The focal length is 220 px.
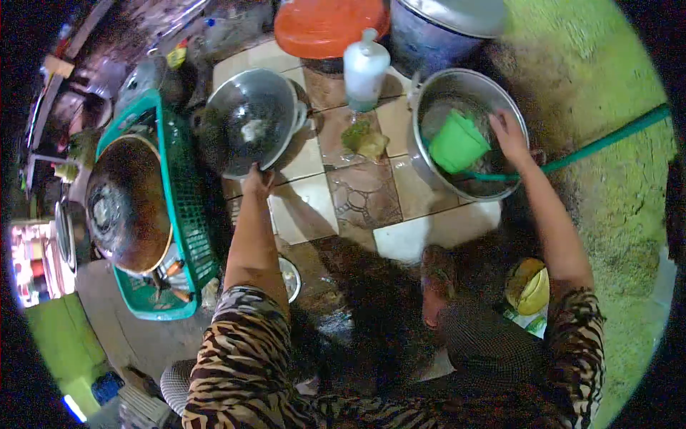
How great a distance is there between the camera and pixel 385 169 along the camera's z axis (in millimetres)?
653

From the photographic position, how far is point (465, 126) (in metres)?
0.500

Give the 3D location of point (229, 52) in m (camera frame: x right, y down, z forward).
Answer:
(-0.484, -0.640, 0.631)

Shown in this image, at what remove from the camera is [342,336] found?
592 millimetres

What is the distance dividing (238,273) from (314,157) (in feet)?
1.482

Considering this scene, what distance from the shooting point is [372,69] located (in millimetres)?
417

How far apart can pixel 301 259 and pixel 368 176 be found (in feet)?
1.118

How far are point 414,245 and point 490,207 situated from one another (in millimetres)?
305

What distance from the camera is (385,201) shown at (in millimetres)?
661

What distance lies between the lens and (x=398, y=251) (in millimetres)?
668

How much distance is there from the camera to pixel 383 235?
26.18 inches

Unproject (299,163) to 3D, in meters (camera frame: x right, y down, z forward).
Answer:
(-0.154, -0.145, 0.673)

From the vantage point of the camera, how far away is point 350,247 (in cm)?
68.4

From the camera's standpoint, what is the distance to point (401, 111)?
62.7cm

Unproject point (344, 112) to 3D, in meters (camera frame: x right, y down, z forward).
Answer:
(-0.011, -0.302, 0.638)
